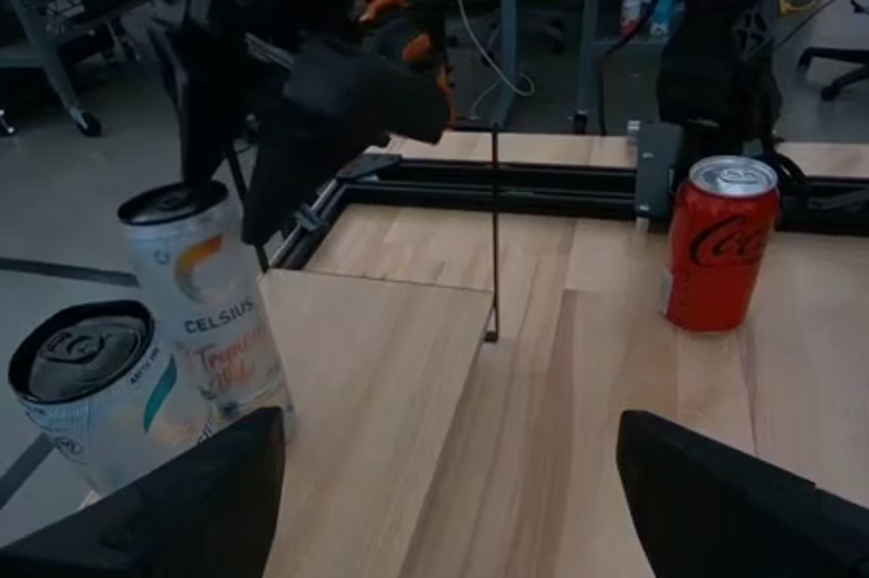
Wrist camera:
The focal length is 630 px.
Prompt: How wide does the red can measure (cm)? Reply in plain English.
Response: About 6.1 centimetres across.

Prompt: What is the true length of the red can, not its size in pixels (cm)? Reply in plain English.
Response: 13.1 centimetres, roughly.

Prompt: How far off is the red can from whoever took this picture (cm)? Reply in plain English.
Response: It's roughly 40.8 centimetres from the lens.

